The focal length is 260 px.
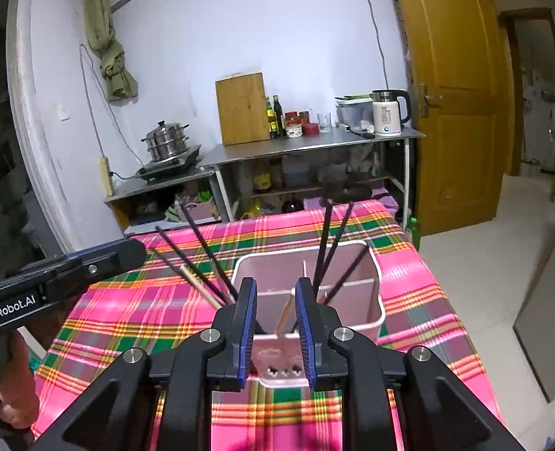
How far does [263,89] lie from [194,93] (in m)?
0.472

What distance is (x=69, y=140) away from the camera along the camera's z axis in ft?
3.253

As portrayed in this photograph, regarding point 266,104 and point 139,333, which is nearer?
point 139,333

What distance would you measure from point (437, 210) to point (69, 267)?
178.1cm

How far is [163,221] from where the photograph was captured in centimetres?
144.5

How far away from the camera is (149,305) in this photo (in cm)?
44.0

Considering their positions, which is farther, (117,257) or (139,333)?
(139,333)

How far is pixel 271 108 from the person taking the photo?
1.491 metres

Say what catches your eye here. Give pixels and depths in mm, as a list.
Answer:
- plaid tablecloth (117, 317): 411 mm
- pink divided utensil holder (373, 309): 250 mm

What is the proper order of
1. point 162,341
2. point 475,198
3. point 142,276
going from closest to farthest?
1. point 162,341
2. point 142,276
3. point 475,198

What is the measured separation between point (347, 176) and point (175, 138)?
3.523 ft

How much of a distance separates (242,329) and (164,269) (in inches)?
20.48

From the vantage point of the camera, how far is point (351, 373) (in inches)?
2.54

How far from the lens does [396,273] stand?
0.402m

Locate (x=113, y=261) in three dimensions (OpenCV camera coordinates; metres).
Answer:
(-0.094, 0.021, 0.124)

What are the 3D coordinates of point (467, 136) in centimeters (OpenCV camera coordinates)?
(119.2, -54.7, 120.0)

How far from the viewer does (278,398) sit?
0.260 metres

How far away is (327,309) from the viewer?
99 mm
